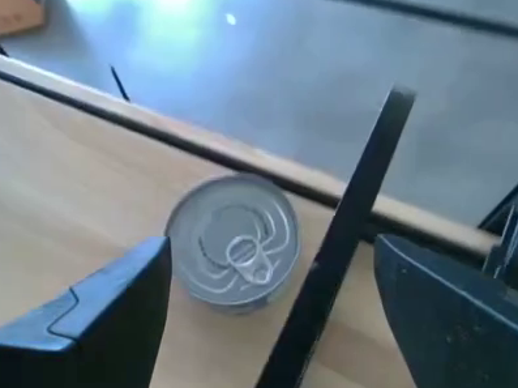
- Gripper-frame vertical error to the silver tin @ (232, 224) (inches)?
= 2.5 down
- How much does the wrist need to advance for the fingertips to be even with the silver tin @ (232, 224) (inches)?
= 5.7
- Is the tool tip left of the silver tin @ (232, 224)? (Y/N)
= N
